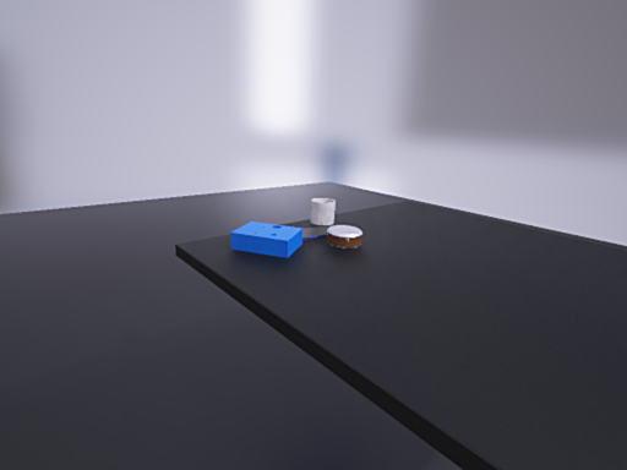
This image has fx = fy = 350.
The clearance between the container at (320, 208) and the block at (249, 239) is 0.174 m.
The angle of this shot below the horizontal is 18 degrees.
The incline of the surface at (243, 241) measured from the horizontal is 89 degrees.
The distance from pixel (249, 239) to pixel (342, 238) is 0.211 m.
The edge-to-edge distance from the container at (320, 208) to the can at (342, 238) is 0.113 m.
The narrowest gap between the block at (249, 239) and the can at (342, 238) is 0.060 m.
